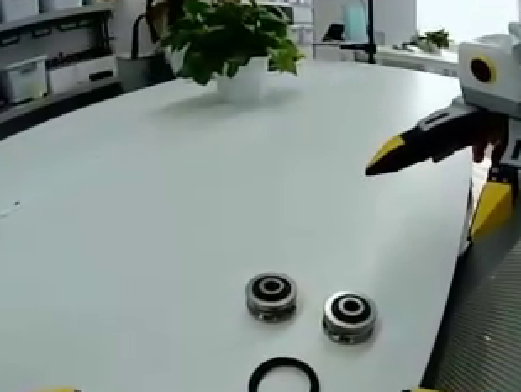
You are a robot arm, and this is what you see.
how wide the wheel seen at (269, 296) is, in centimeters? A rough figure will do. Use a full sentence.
The real-world width of the wheel seen at (269, 296) is close to 4 centimeters.
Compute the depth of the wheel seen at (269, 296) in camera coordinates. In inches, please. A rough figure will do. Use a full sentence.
The distance between the lens and the wheel seen at (269, 296) is 11 inches.
